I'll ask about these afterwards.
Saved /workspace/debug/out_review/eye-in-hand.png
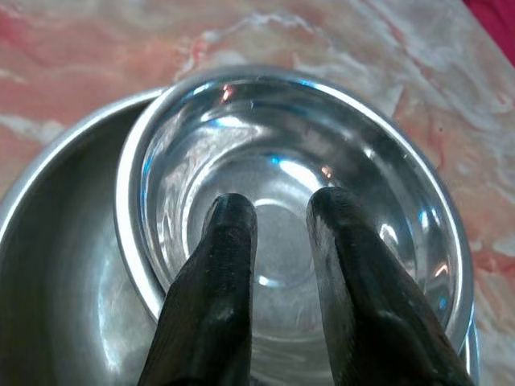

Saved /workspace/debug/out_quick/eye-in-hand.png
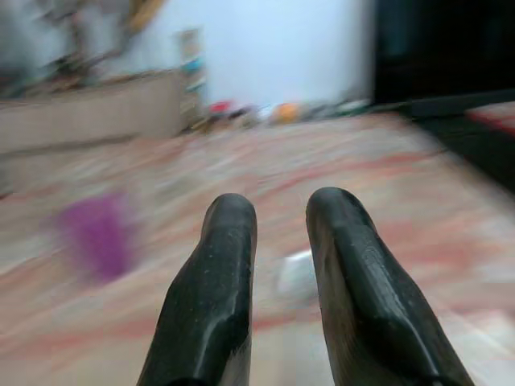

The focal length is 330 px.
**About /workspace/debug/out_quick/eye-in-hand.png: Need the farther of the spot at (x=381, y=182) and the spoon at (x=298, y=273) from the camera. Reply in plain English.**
The spot at (x=381, y=182) is deeper.

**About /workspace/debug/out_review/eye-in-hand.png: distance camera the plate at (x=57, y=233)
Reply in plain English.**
About 0.122 m from the camera.

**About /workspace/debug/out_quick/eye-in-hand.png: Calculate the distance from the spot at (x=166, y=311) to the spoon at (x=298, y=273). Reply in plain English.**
Straight line: 0.271 m.

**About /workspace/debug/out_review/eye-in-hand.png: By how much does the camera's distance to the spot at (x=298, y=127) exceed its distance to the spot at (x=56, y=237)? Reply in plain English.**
Roughly 0.053 m farther from the camera.

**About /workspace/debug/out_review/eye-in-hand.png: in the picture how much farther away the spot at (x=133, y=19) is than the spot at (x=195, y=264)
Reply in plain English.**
About 0.156 m further away.

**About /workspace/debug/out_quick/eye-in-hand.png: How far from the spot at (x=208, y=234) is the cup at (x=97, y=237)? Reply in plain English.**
approx 0.308 m

